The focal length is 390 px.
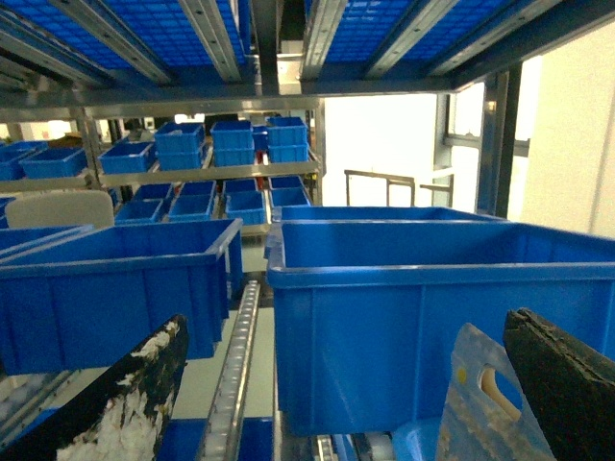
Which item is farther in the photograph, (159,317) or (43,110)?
(43,110)

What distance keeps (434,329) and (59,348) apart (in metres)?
0.54

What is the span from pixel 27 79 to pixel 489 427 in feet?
3.21

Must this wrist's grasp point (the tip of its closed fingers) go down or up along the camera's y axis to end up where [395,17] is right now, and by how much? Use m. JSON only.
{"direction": "up", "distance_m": 0.374}

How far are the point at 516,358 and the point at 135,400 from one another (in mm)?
90

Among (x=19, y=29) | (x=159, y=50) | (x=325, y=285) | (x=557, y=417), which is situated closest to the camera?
(x=557, y=417)

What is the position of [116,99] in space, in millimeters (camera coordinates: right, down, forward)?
(-418, -296, 815)

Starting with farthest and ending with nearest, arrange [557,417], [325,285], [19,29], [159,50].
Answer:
[159,50] > [19,29] > [325,285] > [557,417]

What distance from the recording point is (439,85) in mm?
859

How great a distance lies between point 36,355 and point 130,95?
1.762ft

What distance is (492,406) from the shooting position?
9.67 inches

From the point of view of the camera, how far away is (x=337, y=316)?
0.35m

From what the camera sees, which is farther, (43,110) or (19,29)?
(43,110)

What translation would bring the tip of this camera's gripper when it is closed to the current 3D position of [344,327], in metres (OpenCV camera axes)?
(0.018, 0.059, 0.255)

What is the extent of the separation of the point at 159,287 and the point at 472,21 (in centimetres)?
65.9

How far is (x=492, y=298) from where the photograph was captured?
1.195ft

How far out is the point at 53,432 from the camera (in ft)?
0.20

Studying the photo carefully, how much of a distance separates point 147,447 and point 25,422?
2.007 feet

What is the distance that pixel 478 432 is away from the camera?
10.09 inches

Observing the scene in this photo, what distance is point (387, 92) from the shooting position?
859 millimetres

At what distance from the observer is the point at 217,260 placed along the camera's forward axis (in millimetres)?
626

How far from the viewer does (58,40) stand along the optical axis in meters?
0.64

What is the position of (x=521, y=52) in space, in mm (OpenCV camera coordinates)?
(359, -326, 668)

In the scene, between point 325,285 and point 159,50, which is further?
point 159,50

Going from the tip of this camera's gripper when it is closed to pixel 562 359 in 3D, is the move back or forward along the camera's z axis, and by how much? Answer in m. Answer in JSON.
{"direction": "back", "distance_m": 0.021}

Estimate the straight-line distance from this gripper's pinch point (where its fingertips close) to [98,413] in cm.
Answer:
5.8

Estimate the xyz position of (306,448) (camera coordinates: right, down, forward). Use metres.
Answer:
(-0.008, 0.200, 0.368)
